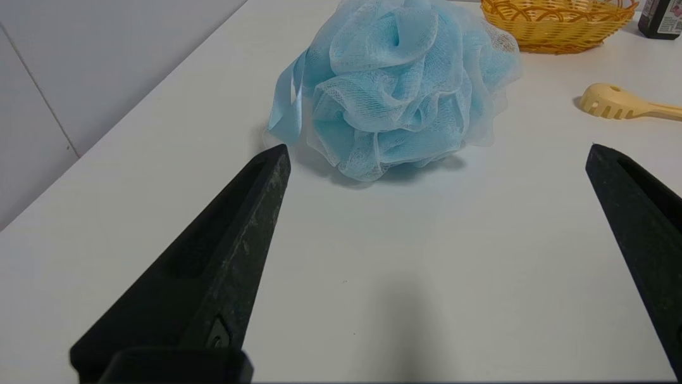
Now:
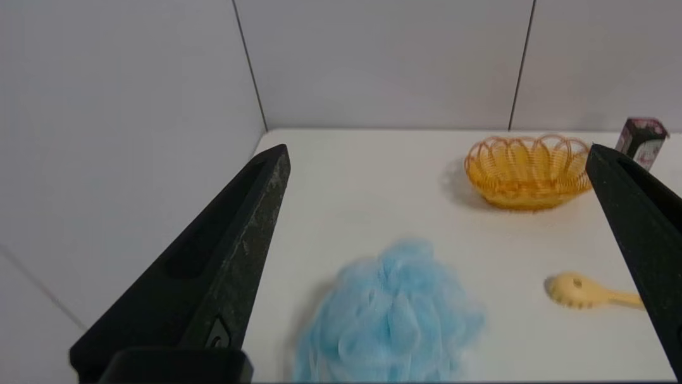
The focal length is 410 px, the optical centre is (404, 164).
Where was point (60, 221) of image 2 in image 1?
out of view
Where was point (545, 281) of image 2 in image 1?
[575, 99]
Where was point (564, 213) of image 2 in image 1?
[590, 56]
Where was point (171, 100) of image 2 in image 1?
out of view
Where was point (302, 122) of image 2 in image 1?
out of view
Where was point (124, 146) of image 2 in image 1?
out of view
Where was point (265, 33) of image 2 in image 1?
out of view
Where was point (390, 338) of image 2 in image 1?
[398, 37]
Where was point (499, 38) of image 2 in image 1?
out of view
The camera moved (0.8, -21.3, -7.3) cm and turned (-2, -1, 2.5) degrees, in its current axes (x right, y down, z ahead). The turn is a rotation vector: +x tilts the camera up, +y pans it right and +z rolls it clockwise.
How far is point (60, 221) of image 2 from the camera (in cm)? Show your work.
In image 1: out of view, so can't triangulate
Depth by eye ≈ 28.4 cm
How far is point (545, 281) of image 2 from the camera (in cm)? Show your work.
In image 1: (575, 99)
Lens distortion: small
Corrected for the turn = (575, 99) rotated by (2, 1, -2.5) degrees = (581, 76)
Shift in y = 76 - 281 = -205 px
Pixels from centre = 76 - 164 = -88 px
Depth = (focal length · move down - pixels from centre · move ahead) / shift = (410 · (-21.3) - (-88) · (-7.3)) / (-205) = (-8733 - 642.4) / (-205) = -9375.4 / (-205) = 45.7 cm
